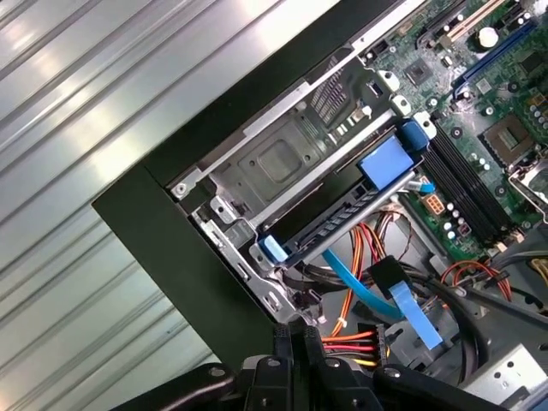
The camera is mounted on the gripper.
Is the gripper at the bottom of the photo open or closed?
Closed
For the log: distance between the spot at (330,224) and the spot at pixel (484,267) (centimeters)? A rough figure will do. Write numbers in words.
twenty-one centimetres
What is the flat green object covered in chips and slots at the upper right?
It is a computer motherboard.
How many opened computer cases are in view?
One
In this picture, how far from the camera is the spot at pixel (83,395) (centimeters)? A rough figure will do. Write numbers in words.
thirty-six centimetres
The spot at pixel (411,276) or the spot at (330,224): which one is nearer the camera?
the spot at (330,224)
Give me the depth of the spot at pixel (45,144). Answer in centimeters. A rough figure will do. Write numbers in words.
thirty-six centimetres
